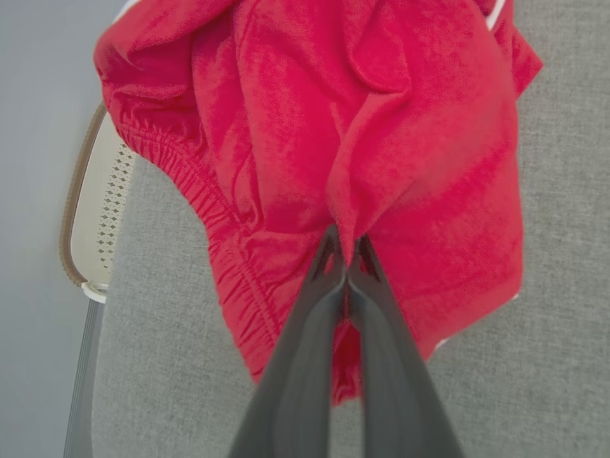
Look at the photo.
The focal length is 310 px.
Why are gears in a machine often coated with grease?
Grease reduces friction and wear between the gear teeth.
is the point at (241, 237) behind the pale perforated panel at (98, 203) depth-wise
nope
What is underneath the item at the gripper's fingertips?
A grey fabric-like surface
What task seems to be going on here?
The gripper seems to be picking up or handling a piece of clothing.
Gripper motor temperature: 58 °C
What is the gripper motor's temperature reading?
58 °C
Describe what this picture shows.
A gripper with two dark fingers pinches a bright red piece of clothing over a grey fabric-like surface, with part of a pale perforated object with a tan rim at the left.
